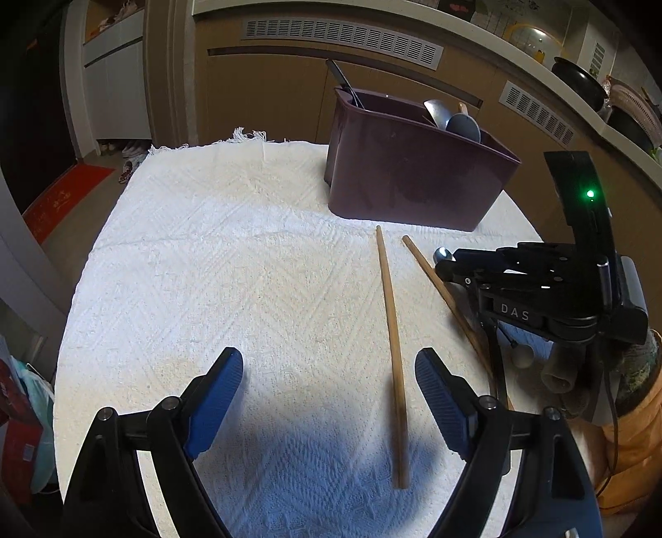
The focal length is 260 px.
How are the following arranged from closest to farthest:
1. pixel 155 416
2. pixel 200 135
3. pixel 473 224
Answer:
1. pixel 155 416
2. pixel 473 224
3. pixel 200 135

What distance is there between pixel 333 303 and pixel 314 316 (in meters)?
0.02

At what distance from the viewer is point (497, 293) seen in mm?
124

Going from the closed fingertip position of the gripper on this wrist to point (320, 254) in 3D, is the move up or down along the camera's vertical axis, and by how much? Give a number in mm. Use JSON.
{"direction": "up", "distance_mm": 56}

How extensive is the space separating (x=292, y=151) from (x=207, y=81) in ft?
2.44

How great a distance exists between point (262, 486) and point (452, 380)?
4.40 inches

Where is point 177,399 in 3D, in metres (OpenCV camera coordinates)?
(-0.053, 0.041, 0.071)

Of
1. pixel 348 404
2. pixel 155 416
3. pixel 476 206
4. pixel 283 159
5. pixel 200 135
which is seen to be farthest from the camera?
pixel 200 135

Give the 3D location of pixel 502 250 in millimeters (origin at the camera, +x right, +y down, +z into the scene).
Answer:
(146, -26, 179)

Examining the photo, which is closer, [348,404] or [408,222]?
[348,404]

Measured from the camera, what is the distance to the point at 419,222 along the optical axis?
0.803 feet

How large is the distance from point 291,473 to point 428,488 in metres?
0.09

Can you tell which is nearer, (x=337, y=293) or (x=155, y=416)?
(x=155, y=416)

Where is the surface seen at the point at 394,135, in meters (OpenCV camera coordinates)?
(0.048, -0.109, 0.164)

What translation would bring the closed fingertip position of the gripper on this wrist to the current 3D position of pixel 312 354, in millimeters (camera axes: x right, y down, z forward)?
(-11, 10, 23)

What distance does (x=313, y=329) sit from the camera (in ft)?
0.54

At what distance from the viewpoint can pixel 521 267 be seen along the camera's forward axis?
0.16 meters

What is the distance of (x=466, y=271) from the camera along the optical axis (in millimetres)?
176

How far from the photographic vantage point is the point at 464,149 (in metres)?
0.17

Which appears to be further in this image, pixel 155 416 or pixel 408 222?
pixel 408 222

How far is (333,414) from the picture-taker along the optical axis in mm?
134

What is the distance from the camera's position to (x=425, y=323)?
0.18 metres

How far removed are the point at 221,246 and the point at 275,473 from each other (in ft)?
0.54

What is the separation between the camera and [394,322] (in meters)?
0.17

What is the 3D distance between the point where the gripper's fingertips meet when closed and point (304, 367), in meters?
0.03

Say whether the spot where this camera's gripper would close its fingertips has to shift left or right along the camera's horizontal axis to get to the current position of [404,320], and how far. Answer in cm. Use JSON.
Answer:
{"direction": "right", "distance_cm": 5.5}

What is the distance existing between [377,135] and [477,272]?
0.12m
